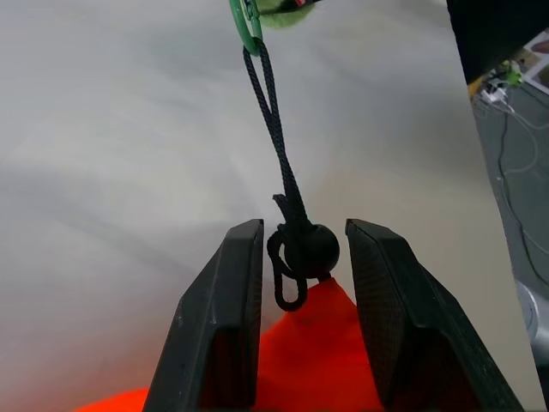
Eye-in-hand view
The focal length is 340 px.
Tell me: the spot at pixel x=147, y=131 or the spot at pixel x=397, y=376, which is nearer the camera?

That would be the spot at pixel x=397, y=376.

Tell me: the spot at pixel x=146, y=133 or the spot at pixel x=183, y=317, which is nearer the camera?

That would be the spot at pixel x=183, y=317.

Tell me: the spot at pixel x=147, y=233 or the spot at pixel x=243, y=300, which is nearer the camera?

That would be the spot at pixel x=243, y=300.

If I drew a straight line from the spot at pixel x=183, y=317 to the spot at pixel x=147, y=131, how long would it be?

They're about 0.090 meters apart.

Tell me the distance from the camera to the spot at pixel x=318, y=313.

0.091 meters or so.

Could you tell me how far apart the spot at pixel x=146, y=133 and the spot at pixel x=243, y=300 really are?

Close to 0.091 meters.

Judging from the image, how far is the spot at pixel x=318, y=313 from the spot at pixel x=397, y=376?

The distance is about 0.028 meters.

